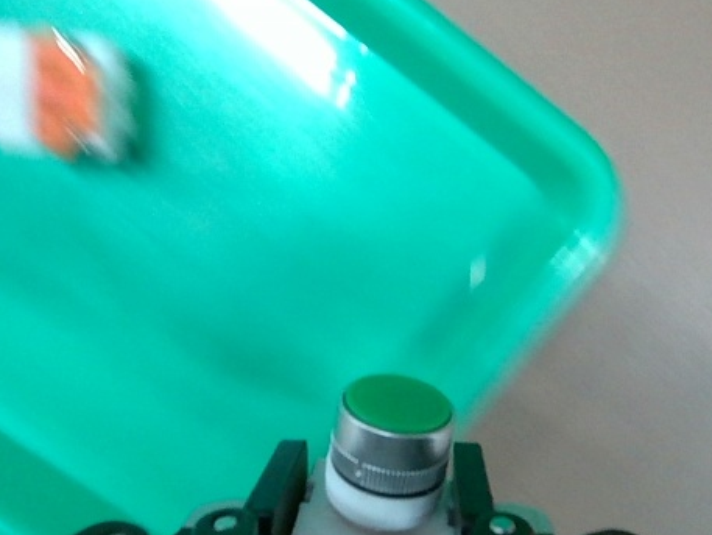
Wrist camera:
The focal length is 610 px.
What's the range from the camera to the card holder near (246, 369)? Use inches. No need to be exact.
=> Not found.
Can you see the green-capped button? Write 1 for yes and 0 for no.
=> 1
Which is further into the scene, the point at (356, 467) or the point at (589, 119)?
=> The point at (589, 119).
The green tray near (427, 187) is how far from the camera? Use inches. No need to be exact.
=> 9 inches.
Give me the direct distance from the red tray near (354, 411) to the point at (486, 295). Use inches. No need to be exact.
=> No red tray in this image.
